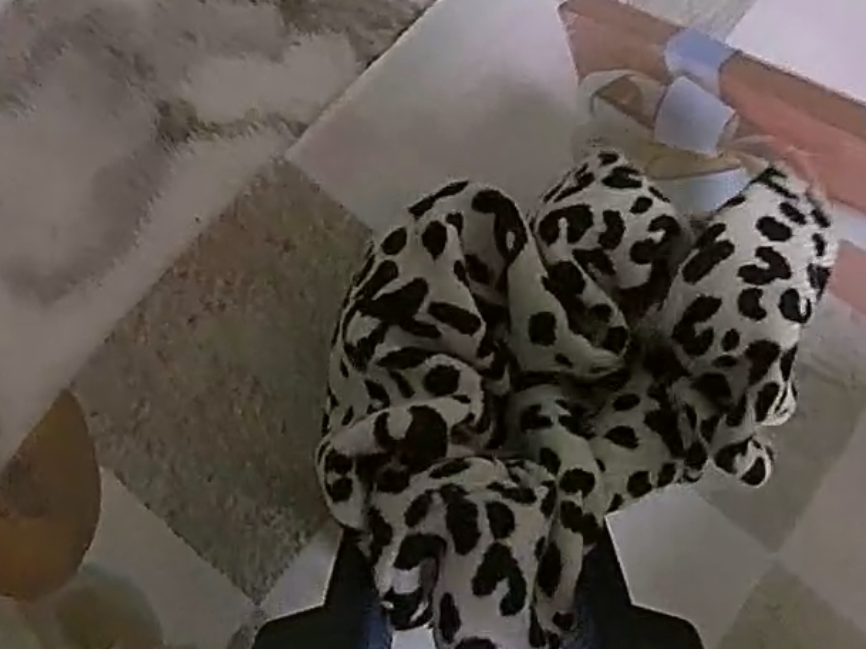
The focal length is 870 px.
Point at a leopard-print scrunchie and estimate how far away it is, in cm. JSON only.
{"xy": [521, 375], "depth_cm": 12.2}
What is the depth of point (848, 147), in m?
0.171
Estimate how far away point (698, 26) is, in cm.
17.4
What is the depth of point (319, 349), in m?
0.147
